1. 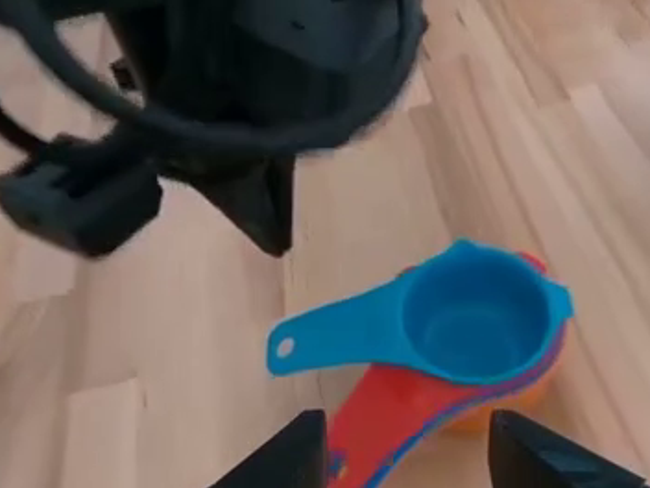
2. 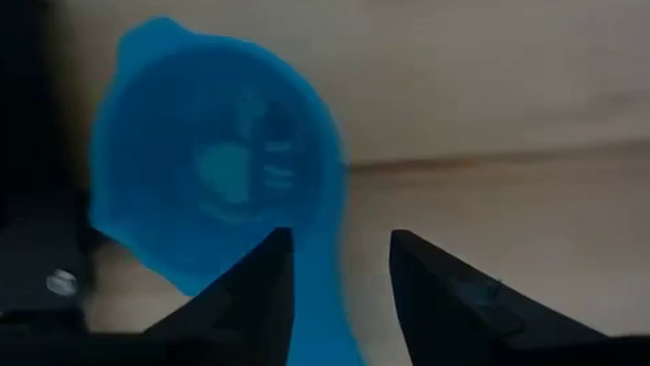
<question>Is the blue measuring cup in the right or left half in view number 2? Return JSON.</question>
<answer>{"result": "left"}</answer>
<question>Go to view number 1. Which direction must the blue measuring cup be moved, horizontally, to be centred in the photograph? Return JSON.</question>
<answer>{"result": "left"}</answer>
